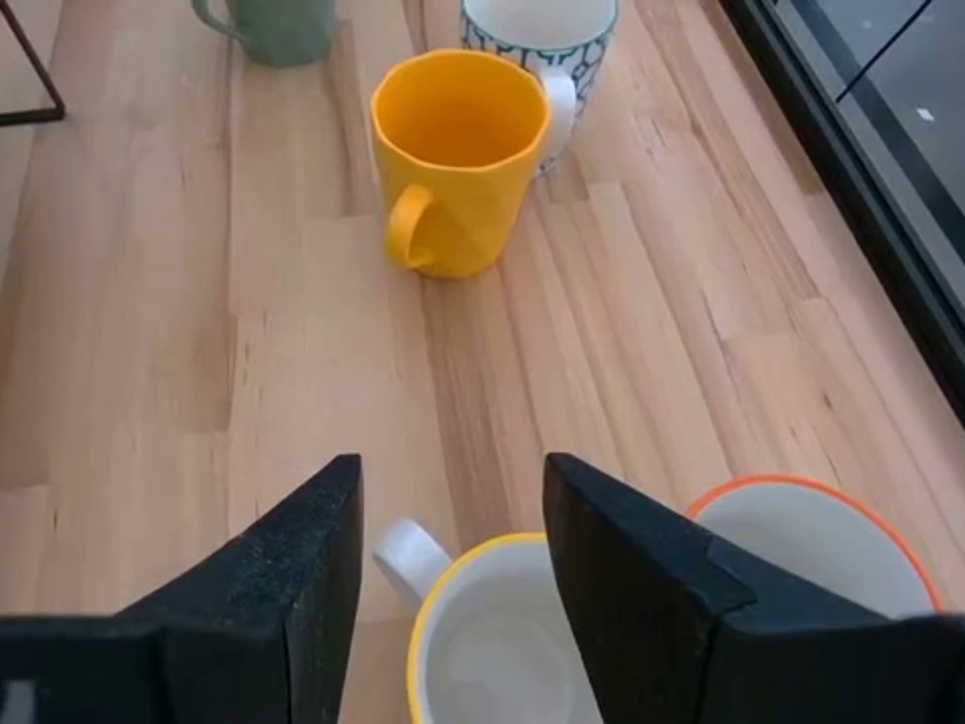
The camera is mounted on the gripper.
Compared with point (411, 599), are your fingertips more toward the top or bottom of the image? Top
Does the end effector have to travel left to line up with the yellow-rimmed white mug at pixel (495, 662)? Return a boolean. False
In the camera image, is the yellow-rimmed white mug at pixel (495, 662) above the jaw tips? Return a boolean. False
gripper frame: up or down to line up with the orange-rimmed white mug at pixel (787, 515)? down
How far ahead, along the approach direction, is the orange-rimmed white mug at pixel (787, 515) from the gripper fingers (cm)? 9.8
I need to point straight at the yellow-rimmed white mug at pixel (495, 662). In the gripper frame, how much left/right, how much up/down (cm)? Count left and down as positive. [-2.6, 15.5]
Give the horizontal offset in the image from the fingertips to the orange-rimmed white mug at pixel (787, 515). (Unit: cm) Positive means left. -12.3
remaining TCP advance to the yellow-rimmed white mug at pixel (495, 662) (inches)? 4.4
